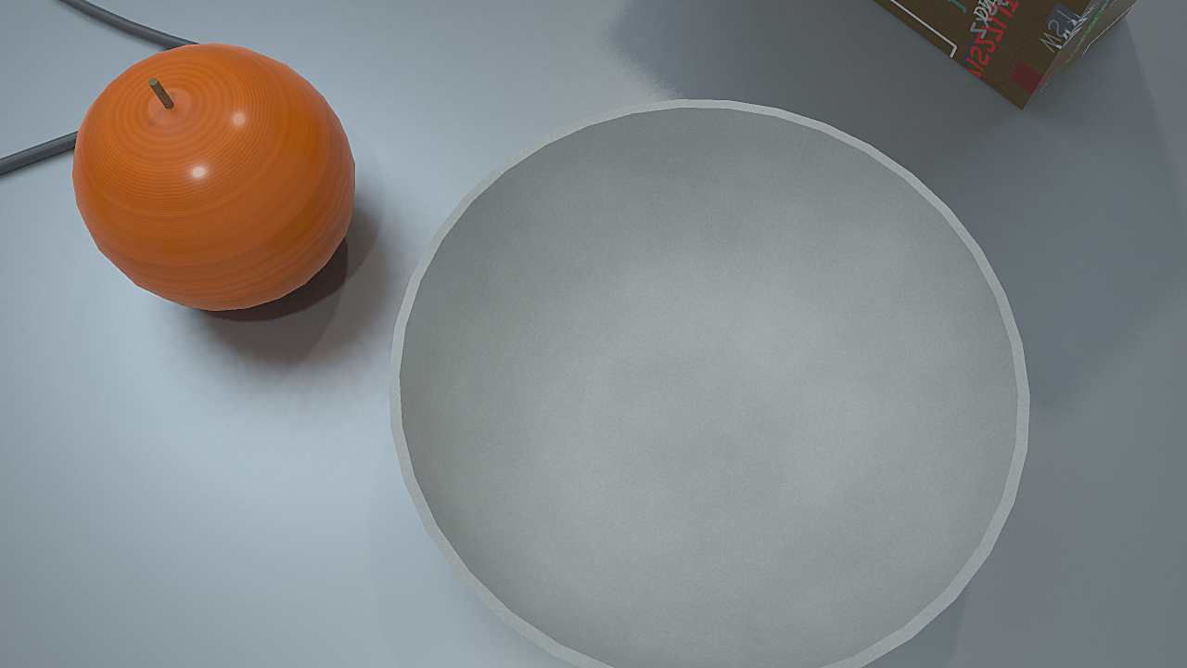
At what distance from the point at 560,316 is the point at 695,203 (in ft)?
0.185

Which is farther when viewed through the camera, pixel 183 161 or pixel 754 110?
pixel 754 110

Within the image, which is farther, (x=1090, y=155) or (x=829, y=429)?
(x=1090, y=155)

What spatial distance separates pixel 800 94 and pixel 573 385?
5.46 inches

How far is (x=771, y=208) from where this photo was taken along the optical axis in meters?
0.307

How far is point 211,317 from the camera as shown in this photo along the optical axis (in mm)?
321

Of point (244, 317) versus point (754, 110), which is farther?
point (244, 317)

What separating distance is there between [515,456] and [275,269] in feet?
0.290

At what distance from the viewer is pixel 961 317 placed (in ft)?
0.906

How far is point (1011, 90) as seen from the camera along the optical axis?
1.122 ft

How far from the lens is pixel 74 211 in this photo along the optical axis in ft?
1.110

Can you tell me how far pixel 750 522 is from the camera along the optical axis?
0.934 ft

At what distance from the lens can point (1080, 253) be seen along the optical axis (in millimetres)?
322

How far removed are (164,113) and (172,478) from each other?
0.364 feet

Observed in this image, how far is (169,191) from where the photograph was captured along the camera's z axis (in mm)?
260

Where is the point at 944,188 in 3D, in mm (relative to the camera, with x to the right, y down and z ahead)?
(120, -50, 333)

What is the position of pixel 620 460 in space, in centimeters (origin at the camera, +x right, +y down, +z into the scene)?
(0.8, 3.8, 29.4)
